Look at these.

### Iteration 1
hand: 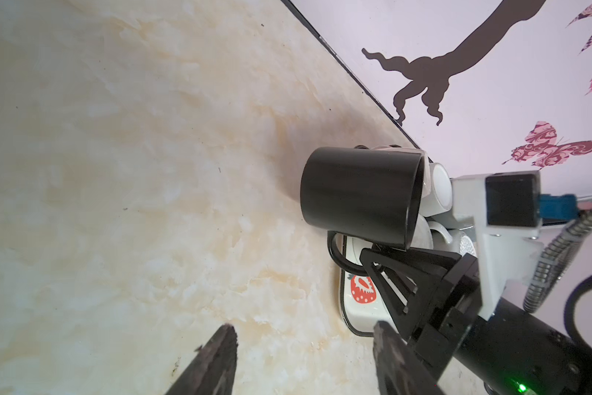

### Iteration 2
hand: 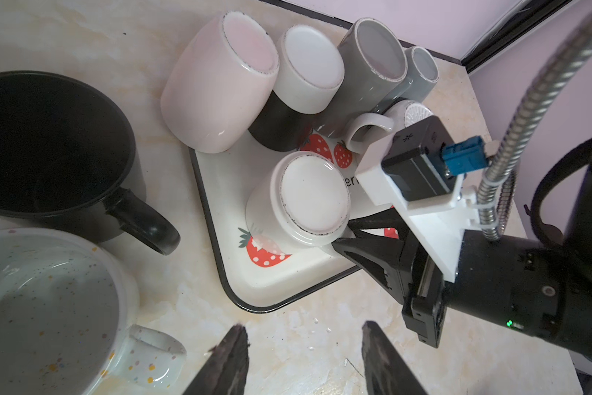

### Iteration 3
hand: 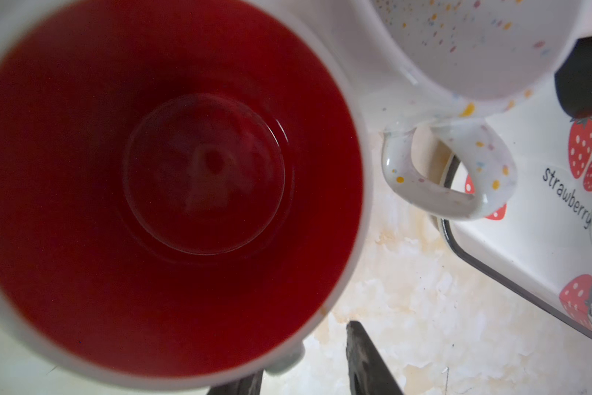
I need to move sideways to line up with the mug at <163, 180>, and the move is 65 millimeters left.
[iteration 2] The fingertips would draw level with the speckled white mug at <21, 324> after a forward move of 56 millimeters.
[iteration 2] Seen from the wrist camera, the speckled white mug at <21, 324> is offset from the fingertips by 190 millimeters left.
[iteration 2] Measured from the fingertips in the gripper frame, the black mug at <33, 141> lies 178 millimeters left, 46 millimeters up and 104 millimeters forward.
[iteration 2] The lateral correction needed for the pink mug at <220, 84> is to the left.
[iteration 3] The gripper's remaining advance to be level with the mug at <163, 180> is 48 millimeters.
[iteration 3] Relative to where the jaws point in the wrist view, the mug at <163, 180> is 43 millimeters up.
